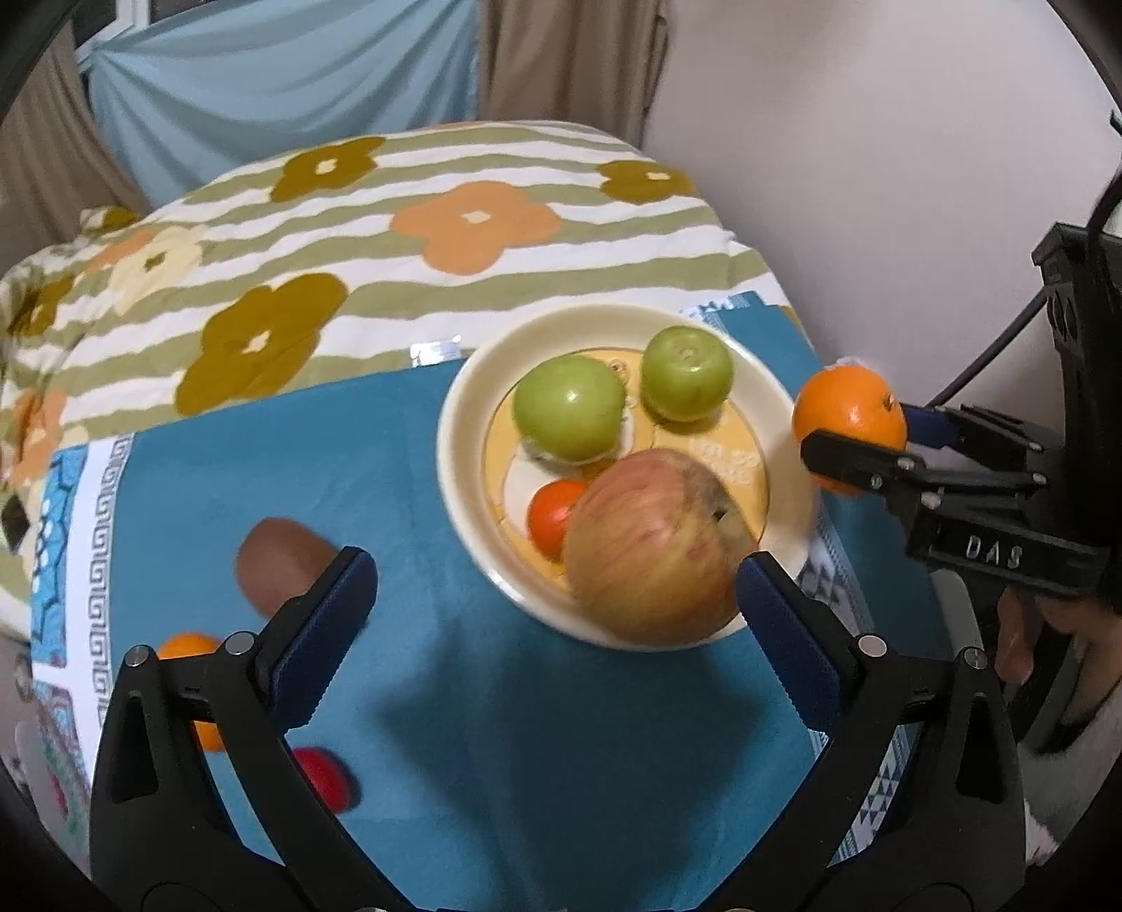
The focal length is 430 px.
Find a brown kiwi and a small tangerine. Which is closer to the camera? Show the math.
Brown kiwi: pixel (278, 561), depth ≈ 15.2 cm
Small tangerine: pixel (551, 515), depth ≈ 18.2 cm
Comparison: 15.2 < 18.2
Closer to the camera: brown kiwi
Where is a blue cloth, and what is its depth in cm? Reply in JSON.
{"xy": [210, 478], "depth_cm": 20.1}
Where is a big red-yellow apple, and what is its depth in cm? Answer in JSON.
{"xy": [656, 548], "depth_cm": 12.0}
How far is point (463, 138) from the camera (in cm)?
82.4
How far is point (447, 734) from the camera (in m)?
0.15
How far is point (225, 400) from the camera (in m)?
0.43
